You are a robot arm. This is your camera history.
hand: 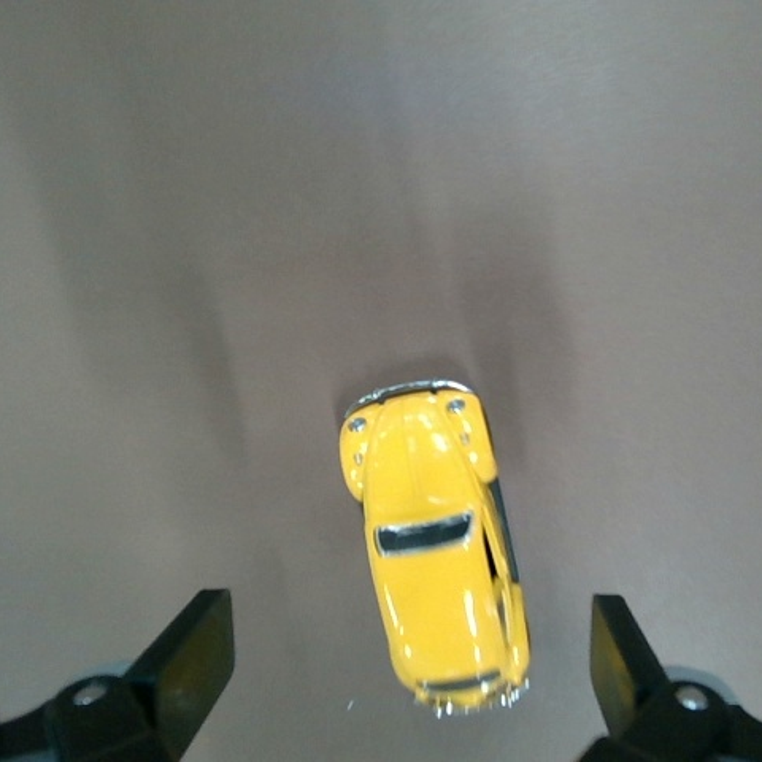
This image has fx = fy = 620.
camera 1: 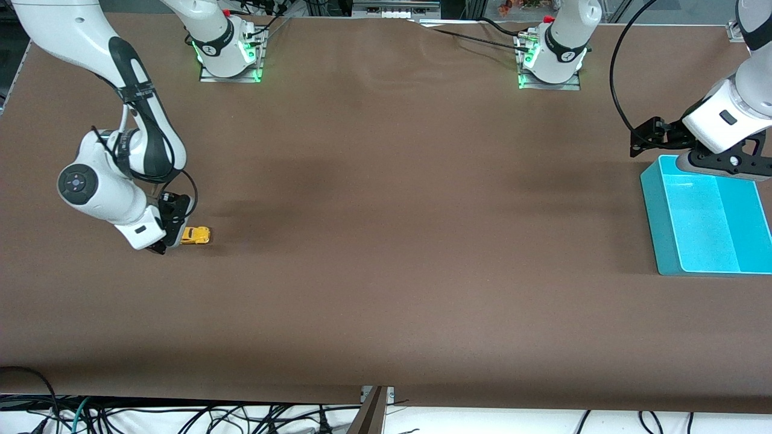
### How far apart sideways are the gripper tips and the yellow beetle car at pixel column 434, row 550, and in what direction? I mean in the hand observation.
Right 0.004 m.

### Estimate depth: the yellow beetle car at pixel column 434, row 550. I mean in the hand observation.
0.173 m.

